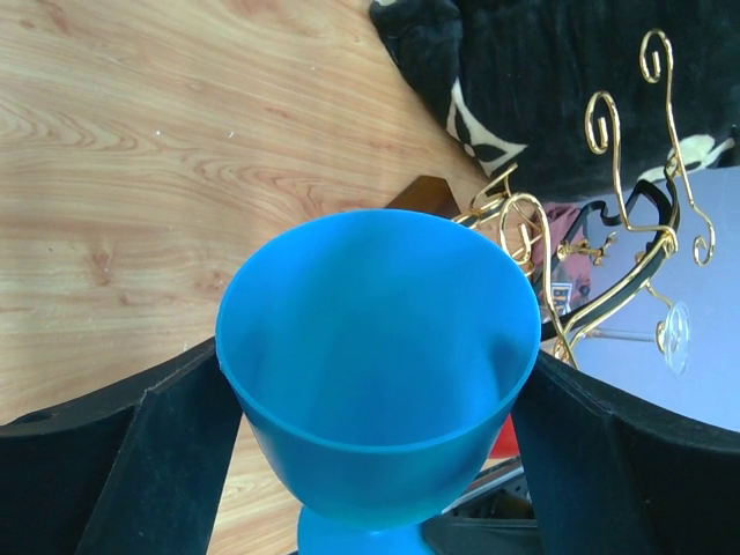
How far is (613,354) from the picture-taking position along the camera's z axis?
856 mm

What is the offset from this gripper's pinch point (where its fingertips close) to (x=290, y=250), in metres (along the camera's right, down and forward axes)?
(-0.028, -0.029, 0.000)

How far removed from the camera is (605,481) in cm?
7.9

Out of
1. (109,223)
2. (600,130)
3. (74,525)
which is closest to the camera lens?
(74,525)

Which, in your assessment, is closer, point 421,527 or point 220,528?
point 421,527

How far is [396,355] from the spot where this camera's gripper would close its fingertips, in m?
0.033

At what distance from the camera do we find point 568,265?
31.36 inches

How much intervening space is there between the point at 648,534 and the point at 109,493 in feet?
0.276

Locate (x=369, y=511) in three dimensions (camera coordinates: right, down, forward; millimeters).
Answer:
(-2, 61, 119)

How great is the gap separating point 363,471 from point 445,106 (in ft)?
1.690

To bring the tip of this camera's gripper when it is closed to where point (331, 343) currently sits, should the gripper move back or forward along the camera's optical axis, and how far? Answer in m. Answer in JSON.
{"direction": "forward", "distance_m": 0.027}

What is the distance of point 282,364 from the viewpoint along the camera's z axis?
16.0cm

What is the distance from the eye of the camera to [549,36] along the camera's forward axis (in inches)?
18.14

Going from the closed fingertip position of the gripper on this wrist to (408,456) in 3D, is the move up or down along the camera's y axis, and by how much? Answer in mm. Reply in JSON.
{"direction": "down", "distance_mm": 19}

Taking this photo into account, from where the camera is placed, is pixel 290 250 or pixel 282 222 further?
pixel 282 222

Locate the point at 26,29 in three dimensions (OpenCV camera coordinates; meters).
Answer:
(-0.244, -0.175, 0.311)

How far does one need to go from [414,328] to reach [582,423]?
0.090 meters

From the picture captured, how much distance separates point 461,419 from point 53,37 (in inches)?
15.01

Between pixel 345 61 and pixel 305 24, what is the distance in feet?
0.186

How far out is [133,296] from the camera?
0.358 meters

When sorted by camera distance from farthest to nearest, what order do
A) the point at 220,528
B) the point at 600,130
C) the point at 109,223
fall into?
the point at 220,528 > the point at 109,223 > the point at 600,130

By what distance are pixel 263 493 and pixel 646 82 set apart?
0.548 metres

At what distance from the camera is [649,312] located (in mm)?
807

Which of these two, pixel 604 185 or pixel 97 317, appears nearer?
pixel 97 317

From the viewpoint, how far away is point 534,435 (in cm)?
11.5

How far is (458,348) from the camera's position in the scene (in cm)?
16.5

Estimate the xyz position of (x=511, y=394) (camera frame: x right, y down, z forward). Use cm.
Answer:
(3.0, 2.5, 10.0)
